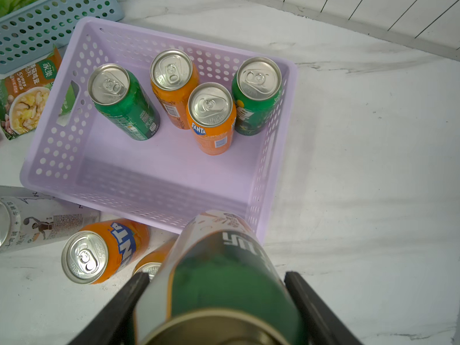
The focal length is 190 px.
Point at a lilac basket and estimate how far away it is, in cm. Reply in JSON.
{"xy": [157, 166], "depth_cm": 34.6}
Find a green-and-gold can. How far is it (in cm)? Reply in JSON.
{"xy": [217, 262], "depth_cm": 7.0}
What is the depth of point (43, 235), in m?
0.24
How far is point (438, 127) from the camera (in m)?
0.34
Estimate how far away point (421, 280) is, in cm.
30.7
